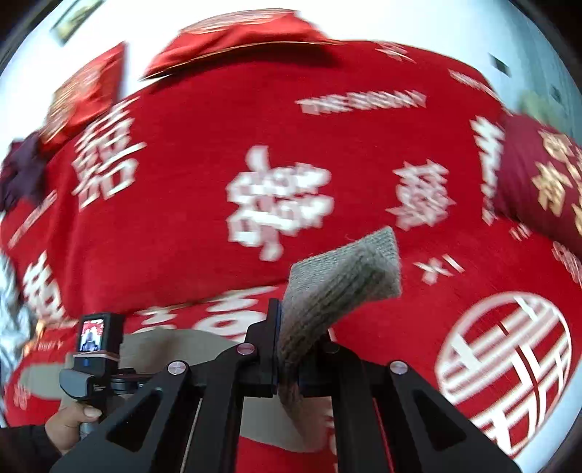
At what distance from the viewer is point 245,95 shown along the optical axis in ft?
1.159

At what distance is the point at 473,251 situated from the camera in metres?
0.413

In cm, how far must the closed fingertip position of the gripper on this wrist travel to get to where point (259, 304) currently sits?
33.1

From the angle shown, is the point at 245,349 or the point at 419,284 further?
the point at 419,284

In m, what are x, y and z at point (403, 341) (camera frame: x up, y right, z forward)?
(-0.152, 0.192, 0.307)

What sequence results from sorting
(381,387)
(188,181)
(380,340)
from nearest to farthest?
(381,387) < (380,340) < (188,181)

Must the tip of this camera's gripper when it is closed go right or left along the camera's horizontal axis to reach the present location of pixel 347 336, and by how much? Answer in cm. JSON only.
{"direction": "right", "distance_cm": 10.0}

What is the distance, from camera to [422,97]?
0.372 metres

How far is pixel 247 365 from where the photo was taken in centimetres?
7.4

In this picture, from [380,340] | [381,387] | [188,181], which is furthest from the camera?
[188,181]

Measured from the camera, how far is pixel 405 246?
1.422 feet

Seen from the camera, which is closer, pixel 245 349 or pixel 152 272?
pixel 245 349

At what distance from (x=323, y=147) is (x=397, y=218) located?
0.669 ft

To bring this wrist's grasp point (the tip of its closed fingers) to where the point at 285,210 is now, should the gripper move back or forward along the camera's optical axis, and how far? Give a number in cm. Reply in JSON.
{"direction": "forward", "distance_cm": 26.9}

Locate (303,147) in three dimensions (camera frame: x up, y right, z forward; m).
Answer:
(0.186, 0.033, 0.385)

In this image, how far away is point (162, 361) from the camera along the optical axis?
353mm

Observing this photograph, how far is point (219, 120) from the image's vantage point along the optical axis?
362mm

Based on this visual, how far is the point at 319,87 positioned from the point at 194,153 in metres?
0.277

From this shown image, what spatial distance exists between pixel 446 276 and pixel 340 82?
0.465 meters

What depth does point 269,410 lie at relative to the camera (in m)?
0.242

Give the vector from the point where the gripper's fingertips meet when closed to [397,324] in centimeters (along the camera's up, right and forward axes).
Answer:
(-9.5, 19.2, 21.0)

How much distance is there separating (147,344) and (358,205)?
20.78 inches

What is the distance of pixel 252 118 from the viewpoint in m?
0.366

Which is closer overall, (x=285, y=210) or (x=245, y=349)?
(x=245, y=349)

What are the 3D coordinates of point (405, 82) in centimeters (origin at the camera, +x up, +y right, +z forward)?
(39.1, 28.1, 36.3)

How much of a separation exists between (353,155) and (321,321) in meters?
0.395

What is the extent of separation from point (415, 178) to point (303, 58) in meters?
0.349
